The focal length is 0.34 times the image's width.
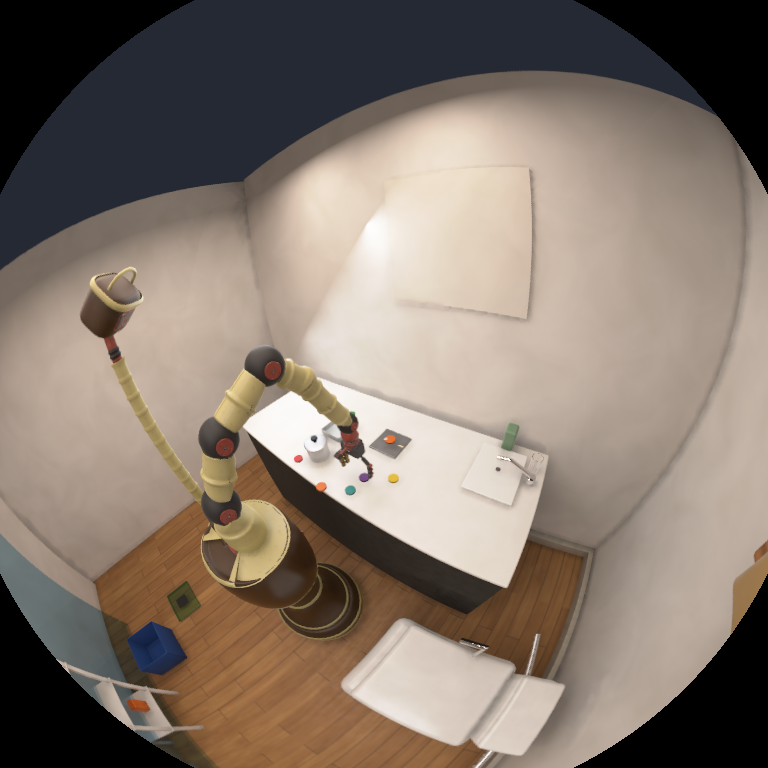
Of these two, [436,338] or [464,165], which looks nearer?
[464,165]

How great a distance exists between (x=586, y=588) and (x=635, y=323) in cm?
162.9

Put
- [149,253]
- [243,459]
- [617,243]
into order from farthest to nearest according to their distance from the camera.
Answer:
[243,459]
[149,253]
[617,243]

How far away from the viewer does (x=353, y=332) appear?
1.576 m

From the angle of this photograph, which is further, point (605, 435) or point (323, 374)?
point (323, 374)

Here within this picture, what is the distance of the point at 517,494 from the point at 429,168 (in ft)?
4.745

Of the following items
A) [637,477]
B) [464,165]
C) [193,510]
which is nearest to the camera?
[464,165]

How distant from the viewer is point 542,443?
113.2 centimetres

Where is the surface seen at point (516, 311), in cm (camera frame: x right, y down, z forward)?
(54.3, -29.7, 93.5)

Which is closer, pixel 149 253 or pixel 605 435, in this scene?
pixel 605 435

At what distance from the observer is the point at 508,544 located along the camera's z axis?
74.9 centimetres

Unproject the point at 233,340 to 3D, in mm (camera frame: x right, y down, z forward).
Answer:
(-1319, -381, 1978)

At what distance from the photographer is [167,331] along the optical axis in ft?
4.787

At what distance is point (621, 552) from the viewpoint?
78.1 cm

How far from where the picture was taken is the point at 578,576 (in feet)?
3.472

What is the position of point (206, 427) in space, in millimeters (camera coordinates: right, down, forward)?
(-431, 106, 519)

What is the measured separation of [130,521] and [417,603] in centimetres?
249.8

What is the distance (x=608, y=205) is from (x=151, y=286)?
2.604 metres

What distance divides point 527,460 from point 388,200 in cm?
140.5

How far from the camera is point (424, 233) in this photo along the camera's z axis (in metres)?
0.998

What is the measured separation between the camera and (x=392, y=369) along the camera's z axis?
1529mm

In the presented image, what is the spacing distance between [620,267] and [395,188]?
3.288ft

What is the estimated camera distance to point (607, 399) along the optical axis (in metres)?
0.827
